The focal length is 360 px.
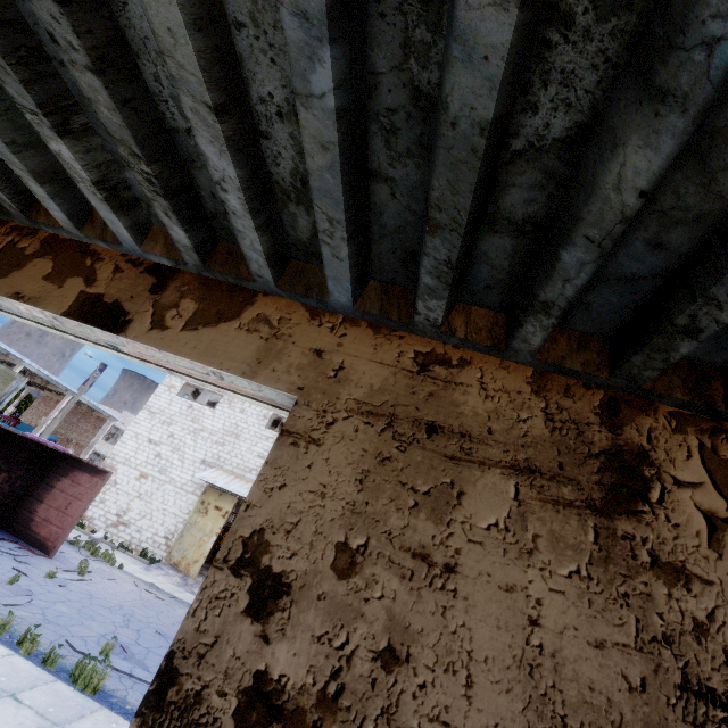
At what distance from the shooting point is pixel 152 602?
12641 mm

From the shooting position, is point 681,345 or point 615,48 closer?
point 615,48

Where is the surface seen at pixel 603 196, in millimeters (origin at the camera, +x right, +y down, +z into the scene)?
(775, -543, 1178)

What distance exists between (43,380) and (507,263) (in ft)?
164

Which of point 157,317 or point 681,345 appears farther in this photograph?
point 157,317

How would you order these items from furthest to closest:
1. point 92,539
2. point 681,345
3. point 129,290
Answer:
point 92,539 → point 129,290 → point 681,345

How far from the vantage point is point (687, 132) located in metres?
0.98

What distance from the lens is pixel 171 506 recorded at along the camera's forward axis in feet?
64.8

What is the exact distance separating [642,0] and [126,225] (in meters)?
2.65

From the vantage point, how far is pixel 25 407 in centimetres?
6397

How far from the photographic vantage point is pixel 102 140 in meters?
2.00

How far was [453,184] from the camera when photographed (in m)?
1.33

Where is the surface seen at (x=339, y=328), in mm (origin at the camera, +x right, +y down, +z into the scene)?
(-149, -218, 2211)

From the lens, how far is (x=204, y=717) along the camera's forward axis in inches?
52.4

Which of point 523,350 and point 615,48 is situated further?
point 523,350

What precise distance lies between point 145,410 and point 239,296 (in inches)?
958

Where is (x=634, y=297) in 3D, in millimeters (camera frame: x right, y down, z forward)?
(1208, -298, 1628)

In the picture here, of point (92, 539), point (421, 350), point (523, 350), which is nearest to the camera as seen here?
point (523, 350)

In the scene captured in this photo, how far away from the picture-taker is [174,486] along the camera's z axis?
20.3 m

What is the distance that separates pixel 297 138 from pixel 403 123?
49 centimetres

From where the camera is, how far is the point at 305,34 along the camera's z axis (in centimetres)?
110

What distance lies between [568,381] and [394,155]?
4.77 ft

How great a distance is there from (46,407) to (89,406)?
8.78 metres
